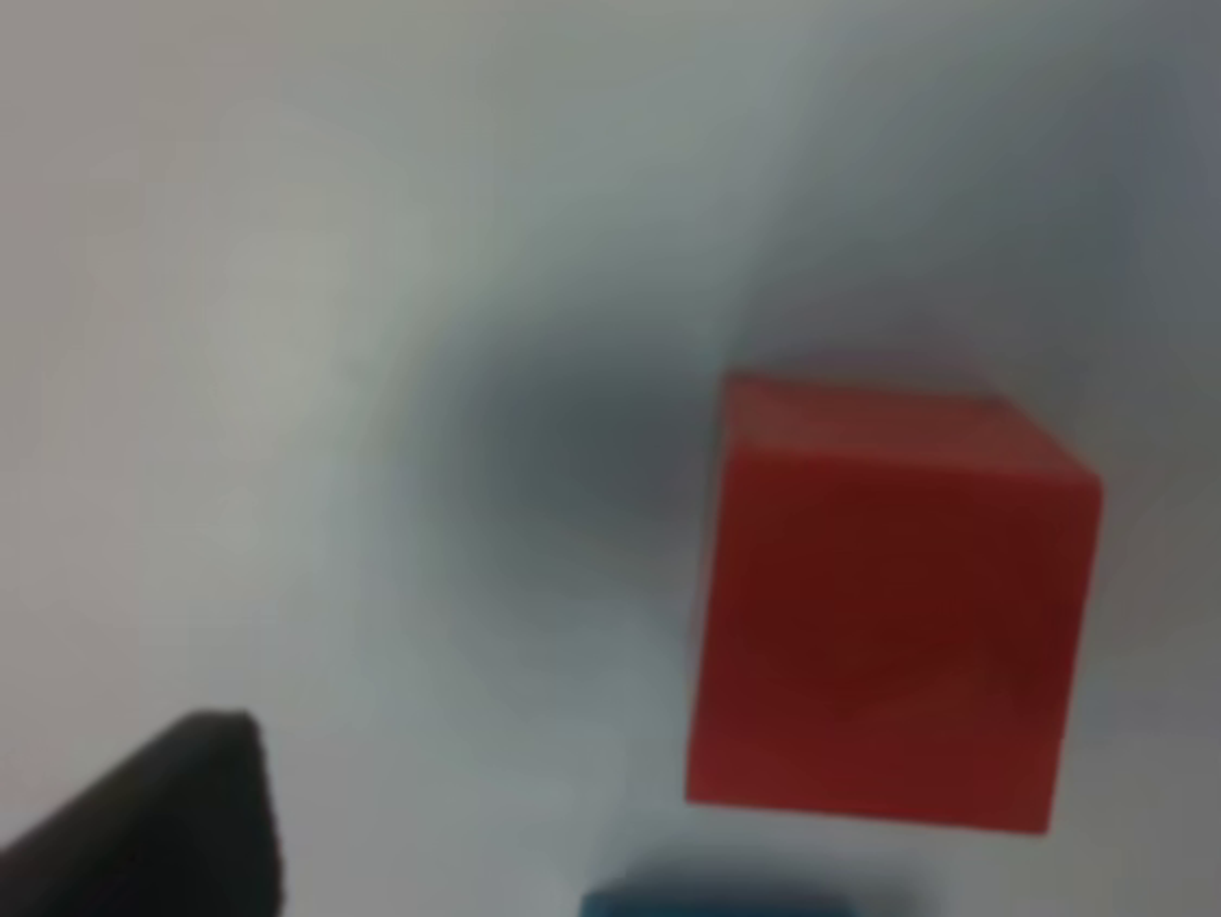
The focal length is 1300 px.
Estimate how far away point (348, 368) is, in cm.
15.9
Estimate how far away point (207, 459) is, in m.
0.161
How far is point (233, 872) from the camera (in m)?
0.110
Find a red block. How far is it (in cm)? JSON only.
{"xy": [891, 600], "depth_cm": 12.8}
